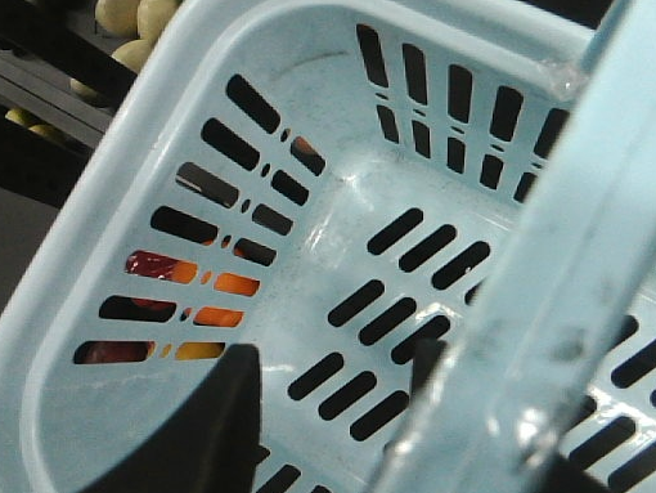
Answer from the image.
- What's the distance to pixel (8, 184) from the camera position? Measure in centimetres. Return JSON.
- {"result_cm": 69}
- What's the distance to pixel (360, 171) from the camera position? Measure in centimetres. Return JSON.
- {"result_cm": 32}
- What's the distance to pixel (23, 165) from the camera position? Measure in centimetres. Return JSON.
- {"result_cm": 68}
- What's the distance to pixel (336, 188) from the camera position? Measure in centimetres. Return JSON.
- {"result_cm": 32}
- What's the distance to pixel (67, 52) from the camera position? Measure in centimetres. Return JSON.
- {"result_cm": 66}
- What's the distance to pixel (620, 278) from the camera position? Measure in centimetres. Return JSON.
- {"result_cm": 7}
